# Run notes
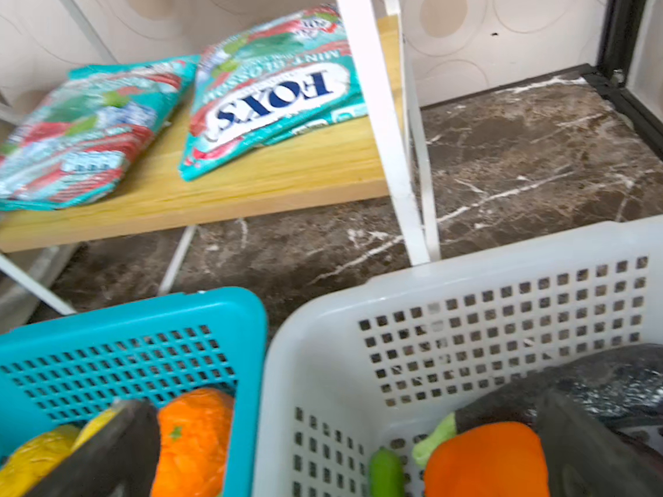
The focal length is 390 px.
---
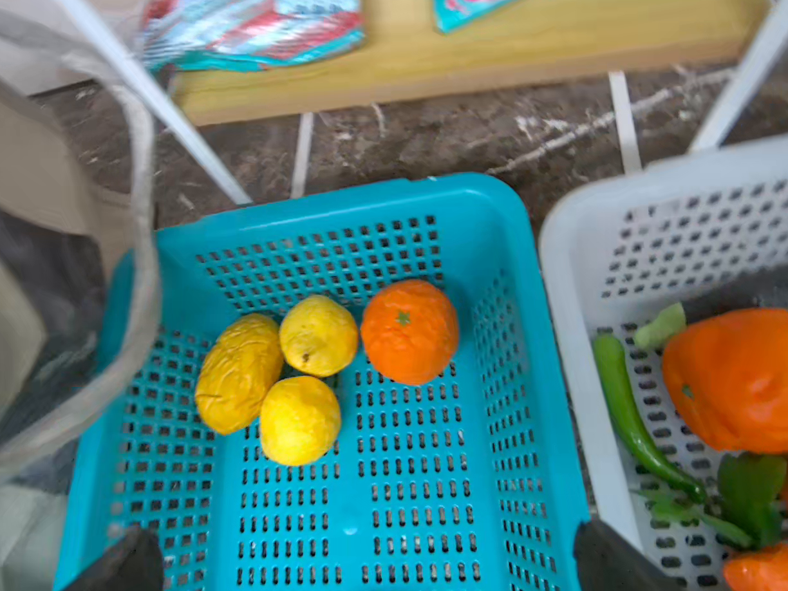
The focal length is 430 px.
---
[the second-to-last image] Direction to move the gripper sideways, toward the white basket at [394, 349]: right.
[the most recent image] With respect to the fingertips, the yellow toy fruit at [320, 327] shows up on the left side of the frame.
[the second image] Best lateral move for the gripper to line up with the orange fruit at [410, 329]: right.
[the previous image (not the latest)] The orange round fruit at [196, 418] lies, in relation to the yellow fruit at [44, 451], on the right side of it in the image.
